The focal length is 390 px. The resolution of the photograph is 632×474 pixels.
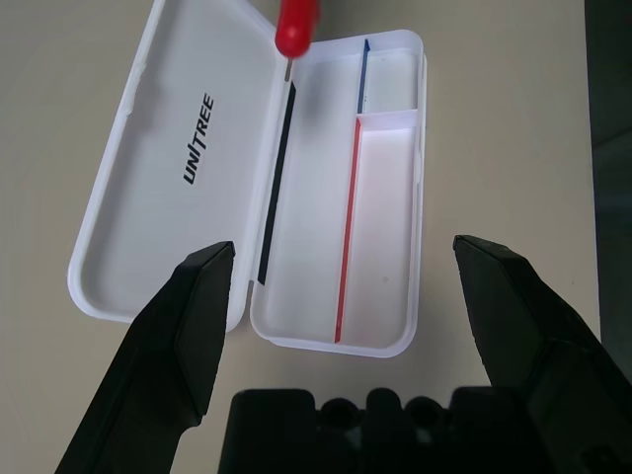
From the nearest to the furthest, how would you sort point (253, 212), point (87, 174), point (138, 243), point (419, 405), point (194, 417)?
point (419, 405)
point (194, 417)
point (138, 243)
point (253, 212)
point (87, 174)

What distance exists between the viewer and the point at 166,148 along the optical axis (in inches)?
7.38

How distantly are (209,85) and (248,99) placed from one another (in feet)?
0.10

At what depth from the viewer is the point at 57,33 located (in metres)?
0.37

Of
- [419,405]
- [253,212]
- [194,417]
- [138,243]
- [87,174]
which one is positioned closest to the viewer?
[419,405]

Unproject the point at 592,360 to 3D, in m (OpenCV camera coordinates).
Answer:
(0.050, 0.022, 0.070)

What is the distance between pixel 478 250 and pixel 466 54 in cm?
19.8

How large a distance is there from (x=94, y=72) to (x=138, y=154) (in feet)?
0.75

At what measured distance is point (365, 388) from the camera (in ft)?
0.66

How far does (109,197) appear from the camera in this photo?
0.16 m

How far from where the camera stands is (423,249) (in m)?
0.22

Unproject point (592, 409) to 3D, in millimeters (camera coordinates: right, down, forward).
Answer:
(49, 30, 68)

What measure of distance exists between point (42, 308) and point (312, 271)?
0.647 ft

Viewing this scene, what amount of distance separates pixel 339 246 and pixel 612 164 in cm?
32.8

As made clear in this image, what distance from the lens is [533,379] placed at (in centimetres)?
8.0

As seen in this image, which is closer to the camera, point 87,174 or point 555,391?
point 555,391

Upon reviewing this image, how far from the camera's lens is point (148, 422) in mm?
76

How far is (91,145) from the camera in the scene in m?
0.31

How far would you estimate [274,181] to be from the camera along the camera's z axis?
0.25 metres

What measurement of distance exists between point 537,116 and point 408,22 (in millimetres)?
114

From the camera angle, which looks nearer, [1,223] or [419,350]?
[419,350]

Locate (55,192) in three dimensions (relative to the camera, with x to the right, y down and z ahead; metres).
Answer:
(-0.205, -0.038, 0.305)

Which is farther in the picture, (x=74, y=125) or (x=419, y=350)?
(x=74, y=125)
